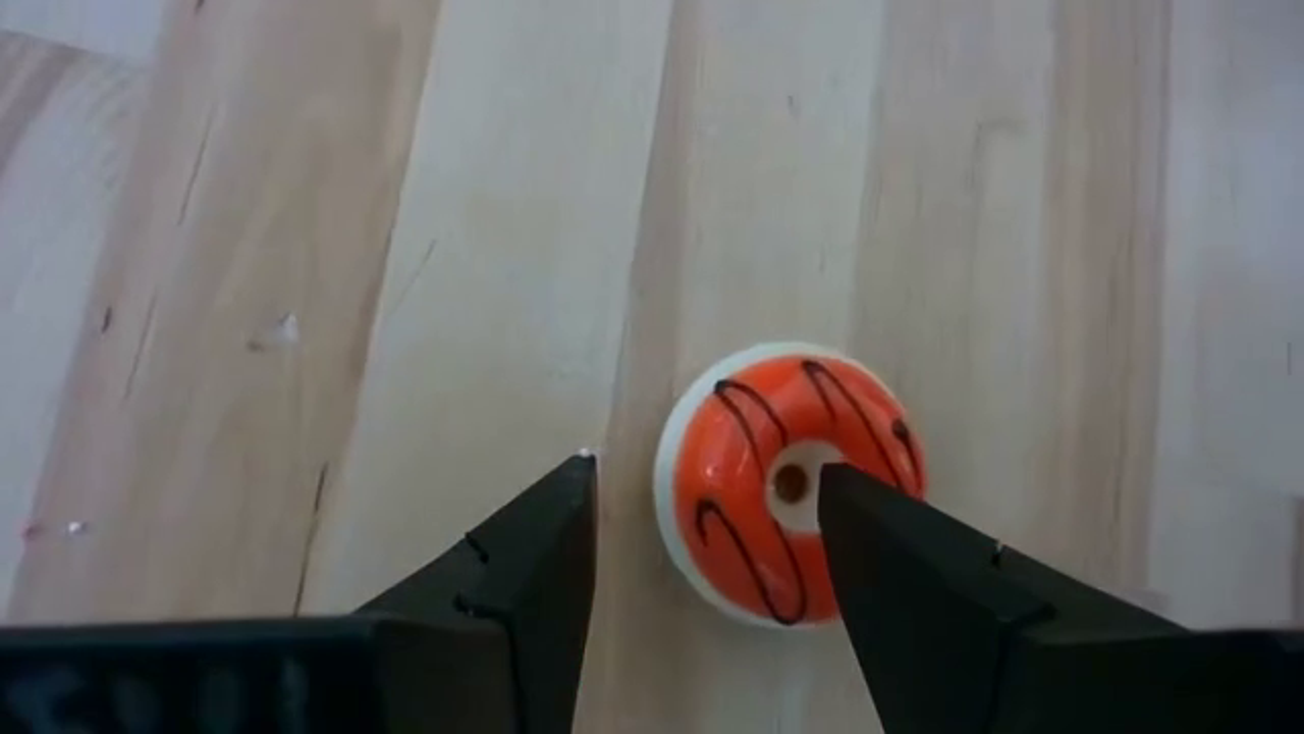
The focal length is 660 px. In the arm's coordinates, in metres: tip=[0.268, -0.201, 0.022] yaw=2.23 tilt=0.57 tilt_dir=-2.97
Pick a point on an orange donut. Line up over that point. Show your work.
Orange donut: at (785, 410)
Spot straight below the gripper: (719, 487)
Error right in the image ≈ 0.008 m
Error up in the image ≈ 0.012 m
Image right, in the arm's axes = (cos(yaw), sin(yaw)) = (cos(2.23), sin(2.23)) = (-0.612, 0.790)
Image up, in the arm's axes = (-sin(yaw), cos(yaw)) = (-0.790, -0.612)
Move = error right × image right + error up × image up = 0.008 × (-0.612, 0.790) + 0.012 × (-0.790, -0.612) = (-0.014, -0.001) m
New position = tip + move = (0.268, -0.201) + (-0.014, -0.001) = (0.254, -0.202) m
Length of the move = √((-0.014)² + (-0.001)²) = 0.014 m
Already lined up (within 0.02 m)? 0.014 < 0.02, so yes
